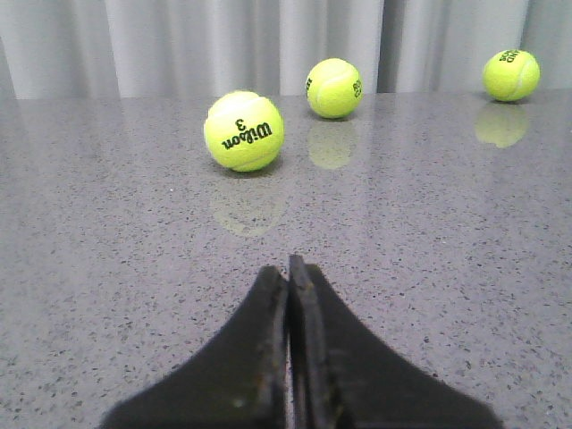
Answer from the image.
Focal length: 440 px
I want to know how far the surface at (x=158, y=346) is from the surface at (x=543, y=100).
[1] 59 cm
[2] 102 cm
1
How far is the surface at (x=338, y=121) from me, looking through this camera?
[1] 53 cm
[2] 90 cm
1
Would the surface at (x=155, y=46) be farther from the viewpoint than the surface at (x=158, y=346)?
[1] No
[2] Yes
2
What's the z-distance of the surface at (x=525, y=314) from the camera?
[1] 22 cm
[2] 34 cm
1
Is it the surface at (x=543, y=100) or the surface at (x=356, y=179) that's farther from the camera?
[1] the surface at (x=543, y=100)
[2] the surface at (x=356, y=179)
1
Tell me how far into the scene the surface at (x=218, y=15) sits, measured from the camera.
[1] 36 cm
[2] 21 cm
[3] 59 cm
3
